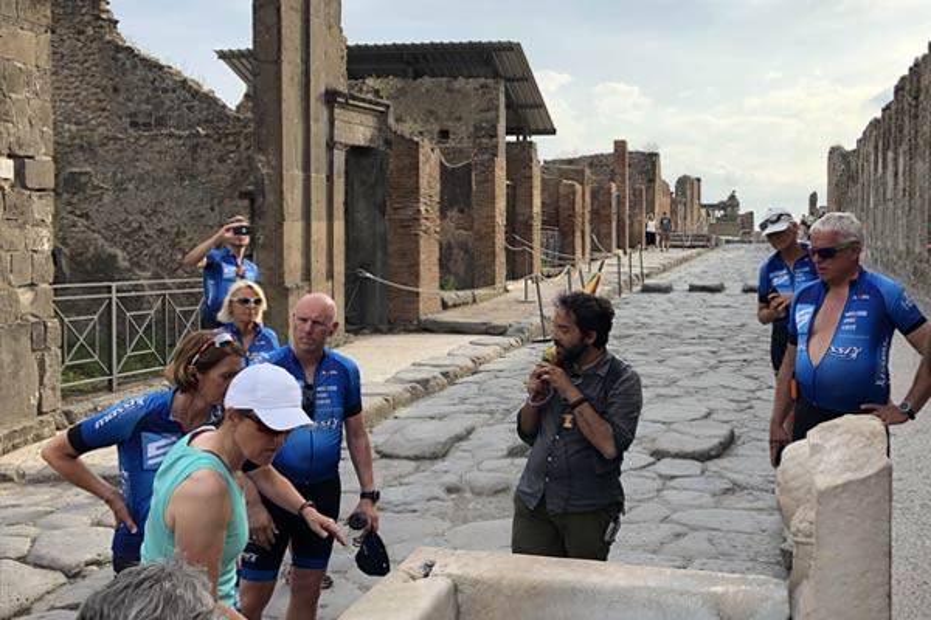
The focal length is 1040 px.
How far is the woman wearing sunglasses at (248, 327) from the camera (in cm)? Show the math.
Edges: (233, 283), (257, 361)
True size ≈ 38.0 cm
Size in pixels = √((257 - 233)² + (361 - 283)²) = 82 px
Distance from the camera = focal length · true size / size in pixels = 1040 · 38.0 / 82 = 482.0 cm
